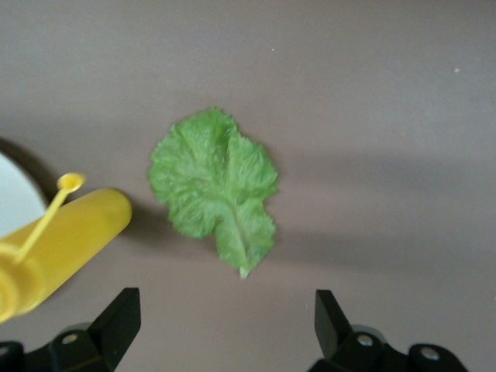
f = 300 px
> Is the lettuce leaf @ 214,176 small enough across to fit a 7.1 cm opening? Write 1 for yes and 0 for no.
0
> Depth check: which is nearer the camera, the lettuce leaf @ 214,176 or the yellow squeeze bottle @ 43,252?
The yellow squeeze bottle.
